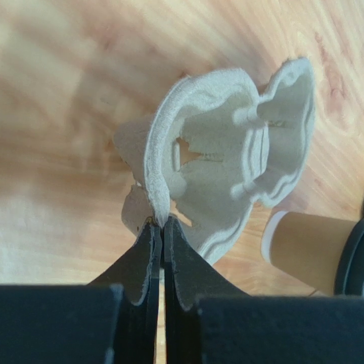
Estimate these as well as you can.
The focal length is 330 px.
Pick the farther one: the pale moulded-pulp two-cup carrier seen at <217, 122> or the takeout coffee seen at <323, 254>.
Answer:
the takeout coffee
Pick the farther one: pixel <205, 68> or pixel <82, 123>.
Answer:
pixel <205, 68>
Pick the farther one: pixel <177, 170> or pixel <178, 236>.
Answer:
pixel <177, 170>
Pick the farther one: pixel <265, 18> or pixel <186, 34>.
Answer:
pixel <265, 18>
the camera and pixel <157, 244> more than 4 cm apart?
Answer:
yes
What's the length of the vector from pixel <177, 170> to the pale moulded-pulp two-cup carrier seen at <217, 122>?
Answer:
about 3.9 cm
